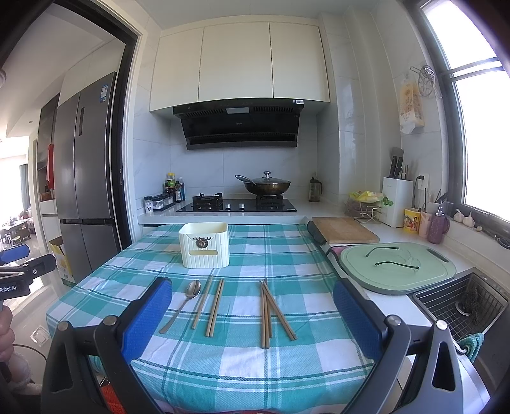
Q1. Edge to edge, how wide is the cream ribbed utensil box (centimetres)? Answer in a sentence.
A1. Side to side, the width of the cream ribbed utensil box is about 15.6 cm.

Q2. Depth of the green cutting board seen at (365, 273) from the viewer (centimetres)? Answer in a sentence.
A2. The depth of the green cutting board seen at (365, 273) is 41.3 cm.

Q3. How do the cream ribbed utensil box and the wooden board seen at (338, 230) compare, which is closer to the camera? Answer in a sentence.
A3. Between the cream ribbed utensil box and the wooden board seen at (338, 230), the one more in the foreground is the cream ribbed utensil box.

